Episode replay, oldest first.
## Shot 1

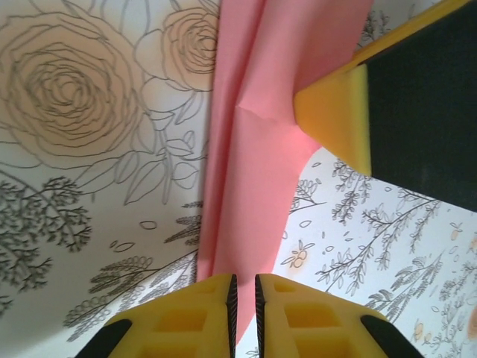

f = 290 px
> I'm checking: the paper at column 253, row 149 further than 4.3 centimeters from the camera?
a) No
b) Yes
b) Yes
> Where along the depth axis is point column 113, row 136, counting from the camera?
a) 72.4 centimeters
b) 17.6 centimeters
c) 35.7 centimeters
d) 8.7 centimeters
d) 8.7 centimeters
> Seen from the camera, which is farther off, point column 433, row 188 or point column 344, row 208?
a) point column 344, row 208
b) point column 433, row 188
a) point column 344, row 208
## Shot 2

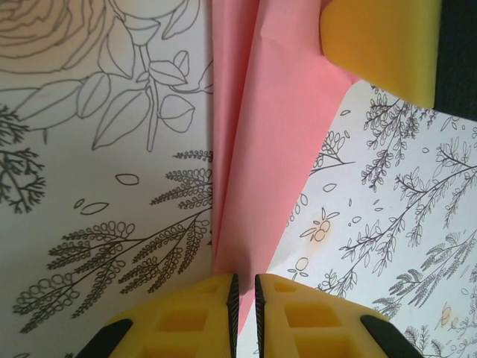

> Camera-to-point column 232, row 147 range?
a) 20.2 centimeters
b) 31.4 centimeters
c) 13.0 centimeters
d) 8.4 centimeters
d) 8.4 centimeters
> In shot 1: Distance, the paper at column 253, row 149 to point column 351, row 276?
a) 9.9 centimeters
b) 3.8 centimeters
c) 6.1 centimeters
a) 9.9 centimeters
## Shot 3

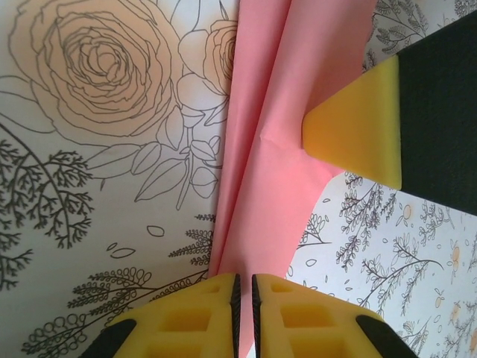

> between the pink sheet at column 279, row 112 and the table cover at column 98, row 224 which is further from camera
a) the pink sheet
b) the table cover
a) the pink sheet
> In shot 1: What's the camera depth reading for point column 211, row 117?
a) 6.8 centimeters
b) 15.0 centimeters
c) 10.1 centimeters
c) 10.1 centimeters
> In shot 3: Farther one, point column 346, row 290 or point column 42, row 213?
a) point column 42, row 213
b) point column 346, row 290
b) point column 346, row 290
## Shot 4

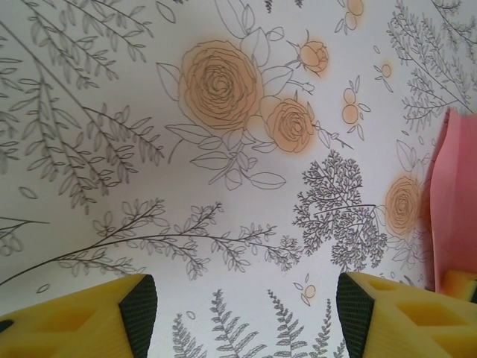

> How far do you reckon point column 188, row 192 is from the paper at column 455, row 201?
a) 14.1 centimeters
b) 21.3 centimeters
b) 21.3 centimeters
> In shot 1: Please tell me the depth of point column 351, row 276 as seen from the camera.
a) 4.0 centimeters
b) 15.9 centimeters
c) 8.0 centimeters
b) 15.9 centimeters
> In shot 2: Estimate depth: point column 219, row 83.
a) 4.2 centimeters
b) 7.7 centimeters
b) 7.7 centimeters
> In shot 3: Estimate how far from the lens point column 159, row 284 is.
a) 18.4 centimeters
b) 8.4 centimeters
b) 8.4 centimeters
